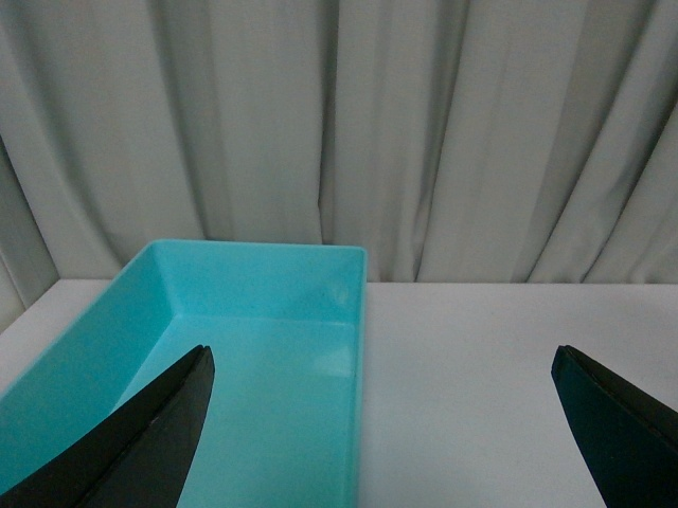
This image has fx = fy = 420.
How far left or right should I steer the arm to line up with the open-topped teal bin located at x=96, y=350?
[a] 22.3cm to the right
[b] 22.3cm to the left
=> b
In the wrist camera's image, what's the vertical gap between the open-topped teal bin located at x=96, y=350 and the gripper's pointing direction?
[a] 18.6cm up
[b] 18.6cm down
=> b
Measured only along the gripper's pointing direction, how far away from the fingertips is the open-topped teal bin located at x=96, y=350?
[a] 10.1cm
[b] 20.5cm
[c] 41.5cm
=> b
